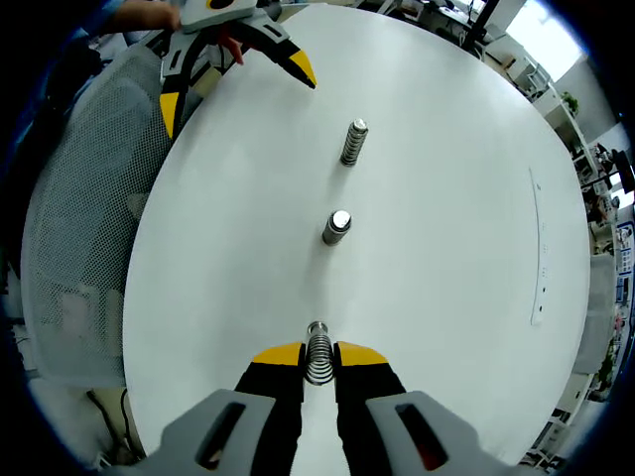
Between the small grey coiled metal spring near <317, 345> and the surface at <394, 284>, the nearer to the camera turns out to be the small grey coiled metal spring near <317, 345>.
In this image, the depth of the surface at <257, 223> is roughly 7.2 inches.
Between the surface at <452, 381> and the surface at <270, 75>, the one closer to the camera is the surface at <452, 381>.
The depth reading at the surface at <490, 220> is 8.0 inches.
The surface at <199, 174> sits 7.4 inches from the camera.
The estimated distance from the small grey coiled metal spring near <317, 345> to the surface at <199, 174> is 7.9 inches.
